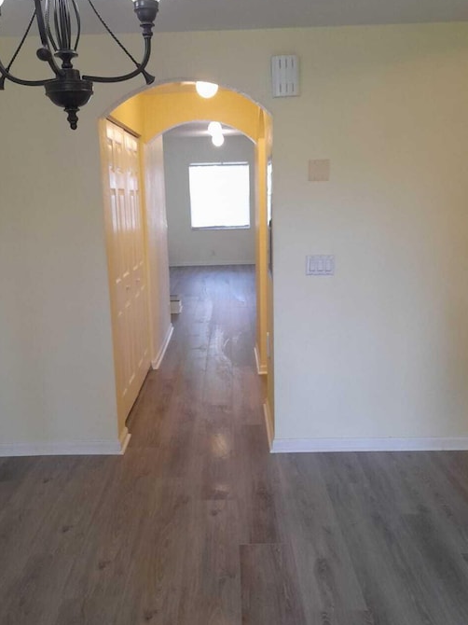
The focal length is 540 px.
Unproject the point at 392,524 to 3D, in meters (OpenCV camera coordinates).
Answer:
(0.74, 0.99, 2.54)

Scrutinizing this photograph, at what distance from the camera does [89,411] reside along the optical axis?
322cm

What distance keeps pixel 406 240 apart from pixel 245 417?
1622 millimetres

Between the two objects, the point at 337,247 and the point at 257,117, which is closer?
the point at 337,247

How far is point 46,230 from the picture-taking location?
9.84 feet

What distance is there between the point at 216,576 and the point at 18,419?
5.41 ft

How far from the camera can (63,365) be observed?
10.4 ft

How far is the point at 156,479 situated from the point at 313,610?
1.20 m

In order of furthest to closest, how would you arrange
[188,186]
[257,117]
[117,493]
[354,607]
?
[188,186]
[257,117]
[117,493]
[354,607]

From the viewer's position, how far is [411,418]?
3.22 meters

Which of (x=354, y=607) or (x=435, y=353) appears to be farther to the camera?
(x=435, y=353)

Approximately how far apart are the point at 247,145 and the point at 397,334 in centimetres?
815

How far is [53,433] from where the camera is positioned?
3.24 metres

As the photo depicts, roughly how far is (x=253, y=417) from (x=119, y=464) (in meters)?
1.02

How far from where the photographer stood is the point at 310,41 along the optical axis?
2.81 meters

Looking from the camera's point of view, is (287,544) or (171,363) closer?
(287,544)

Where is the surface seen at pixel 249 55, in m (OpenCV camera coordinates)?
(0.08, -1.34, 2.82)

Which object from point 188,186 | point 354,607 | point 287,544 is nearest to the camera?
point 354,607

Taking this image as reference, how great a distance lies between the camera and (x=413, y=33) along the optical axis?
2.79 metres

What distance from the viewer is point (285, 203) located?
2.97 meters

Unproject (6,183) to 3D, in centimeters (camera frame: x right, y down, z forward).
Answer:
(-126, -71, 294)

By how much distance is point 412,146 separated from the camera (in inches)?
114

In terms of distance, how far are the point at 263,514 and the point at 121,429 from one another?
1147 mm
